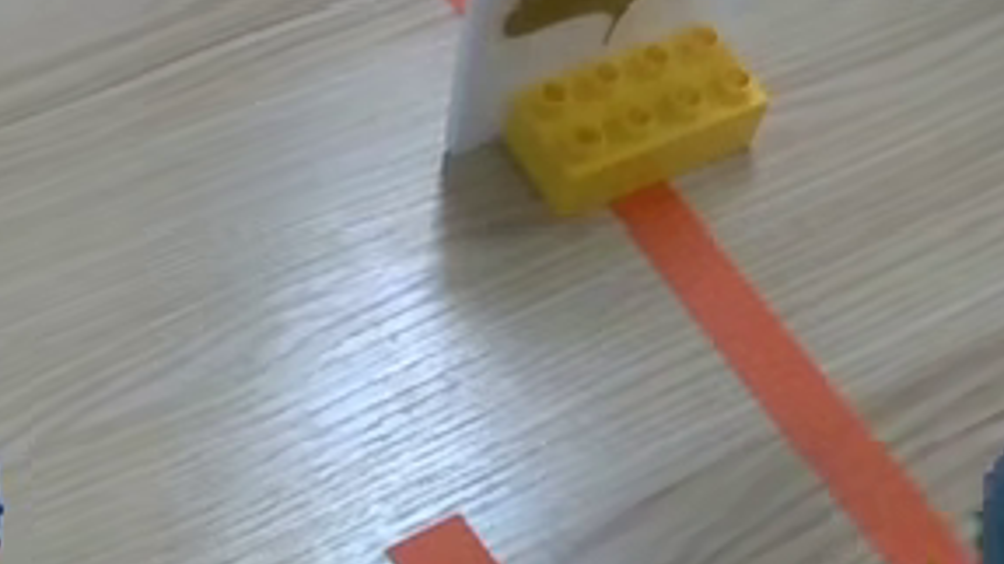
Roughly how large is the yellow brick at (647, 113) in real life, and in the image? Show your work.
Actual size ≈ 6.8 cm
Edges: (519, 163), (751, 73)
Apparent size = √((751 - 519)² + (163 - 73)²) = 249 px
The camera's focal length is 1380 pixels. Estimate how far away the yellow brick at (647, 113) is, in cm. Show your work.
Distance from the camera = focal length × actual size / apparent size = 1380 × 6.8 / 249 = 37.7 cm
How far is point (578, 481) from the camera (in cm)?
33.0
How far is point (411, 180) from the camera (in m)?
0.374
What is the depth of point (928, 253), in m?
0.366
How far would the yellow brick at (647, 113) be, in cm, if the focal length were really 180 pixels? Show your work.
Distance from the camera = focal length × actual size / apparent size = 180 × 6.8 / 249 = 4.9 cm
